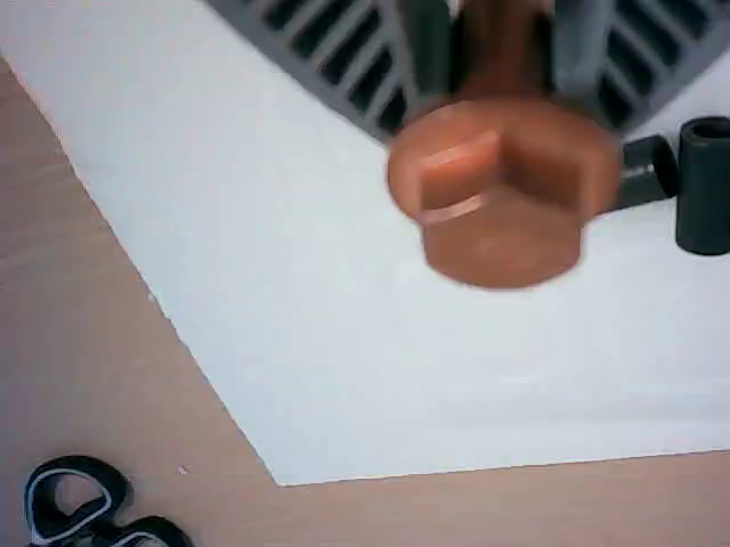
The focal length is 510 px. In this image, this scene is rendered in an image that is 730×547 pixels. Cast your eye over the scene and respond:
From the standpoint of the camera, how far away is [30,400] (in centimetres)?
24.9

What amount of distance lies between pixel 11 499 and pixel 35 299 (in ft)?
0.291

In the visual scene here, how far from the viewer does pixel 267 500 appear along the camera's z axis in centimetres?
25.7

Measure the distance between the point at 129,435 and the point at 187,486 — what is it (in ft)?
0.124

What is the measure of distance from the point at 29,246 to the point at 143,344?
6.6cm

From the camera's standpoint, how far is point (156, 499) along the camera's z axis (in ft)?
0.797

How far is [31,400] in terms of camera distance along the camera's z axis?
24.9cm

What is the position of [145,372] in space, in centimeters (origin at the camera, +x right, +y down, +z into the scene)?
(-10.6, 4.8, 25.1)

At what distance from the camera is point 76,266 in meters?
0.230

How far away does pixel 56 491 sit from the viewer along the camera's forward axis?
234 mm

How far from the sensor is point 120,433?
253mm

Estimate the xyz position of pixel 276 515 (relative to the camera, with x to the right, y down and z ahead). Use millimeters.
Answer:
(-43, 119, 255)

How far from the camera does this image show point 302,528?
0.255 m

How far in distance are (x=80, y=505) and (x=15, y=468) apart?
33 millimetres

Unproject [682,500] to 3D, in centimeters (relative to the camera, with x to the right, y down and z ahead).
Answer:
(13.9, 10.0, 22.6)

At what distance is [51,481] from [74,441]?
0.75 inches

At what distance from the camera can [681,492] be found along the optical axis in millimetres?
223

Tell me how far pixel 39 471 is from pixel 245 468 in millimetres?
92
